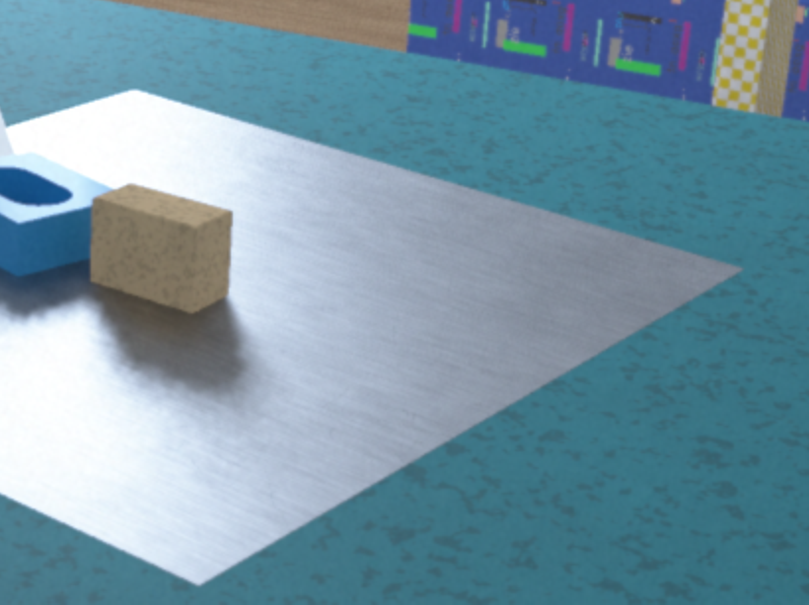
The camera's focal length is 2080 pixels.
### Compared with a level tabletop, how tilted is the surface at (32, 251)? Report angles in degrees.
about 90°

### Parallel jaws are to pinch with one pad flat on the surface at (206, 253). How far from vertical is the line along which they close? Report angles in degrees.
about 90°

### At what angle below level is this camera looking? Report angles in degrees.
about 23°

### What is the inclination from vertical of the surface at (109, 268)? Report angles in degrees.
about 0°

